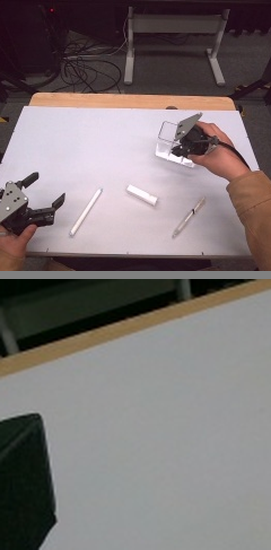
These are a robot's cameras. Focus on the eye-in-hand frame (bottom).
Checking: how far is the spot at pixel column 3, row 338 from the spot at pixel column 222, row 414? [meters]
I get 1.591 meters.
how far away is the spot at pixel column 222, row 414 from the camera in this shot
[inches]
Roughly 13.2 inches.
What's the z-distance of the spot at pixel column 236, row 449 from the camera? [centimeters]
I'd say 29.4 centimeters.
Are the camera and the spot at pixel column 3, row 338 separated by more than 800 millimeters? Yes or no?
yes
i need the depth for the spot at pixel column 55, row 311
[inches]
74.4 inches.
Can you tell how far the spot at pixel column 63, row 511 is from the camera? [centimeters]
I'd estimate 27.7 centimeters.
